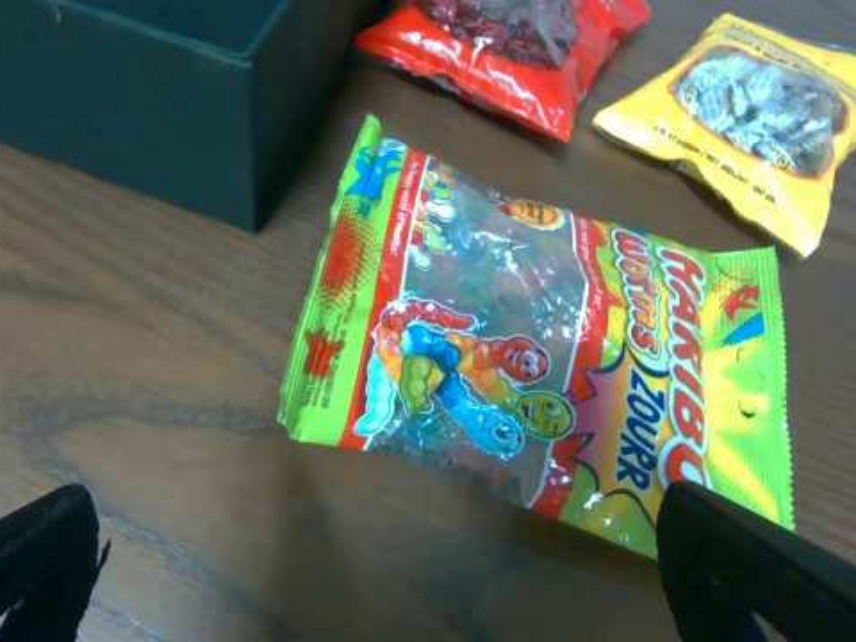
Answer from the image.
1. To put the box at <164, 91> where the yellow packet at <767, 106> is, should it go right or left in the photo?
Right.
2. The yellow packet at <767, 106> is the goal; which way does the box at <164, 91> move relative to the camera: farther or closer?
Farther.
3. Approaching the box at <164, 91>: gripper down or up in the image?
Up.
